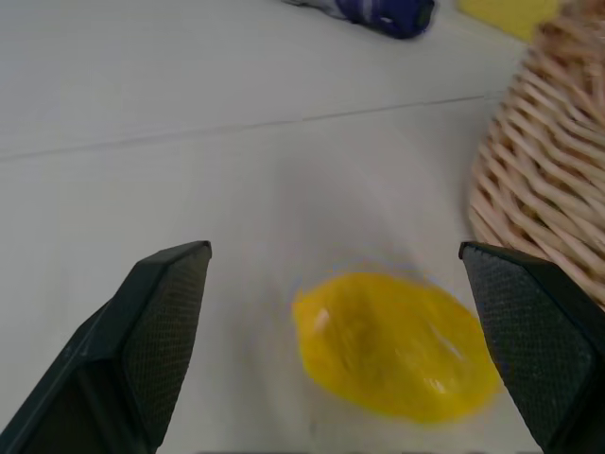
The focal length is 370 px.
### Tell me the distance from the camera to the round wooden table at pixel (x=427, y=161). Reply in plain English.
I can't spot any round wooden table.

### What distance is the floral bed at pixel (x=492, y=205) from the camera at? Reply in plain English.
I don't see the floral bed anywhere in the frame.

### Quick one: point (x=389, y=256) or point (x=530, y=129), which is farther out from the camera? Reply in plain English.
Out of point (x=530, y=129) and point (x=389, y=256), the one further from the camera is point (x=389, y=256).

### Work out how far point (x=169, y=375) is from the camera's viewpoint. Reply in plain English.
The range from the camera to point (x=169, y=375) is 0.073 m.

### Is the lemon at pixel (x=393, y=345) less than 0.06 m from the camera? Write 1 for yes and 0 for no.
0

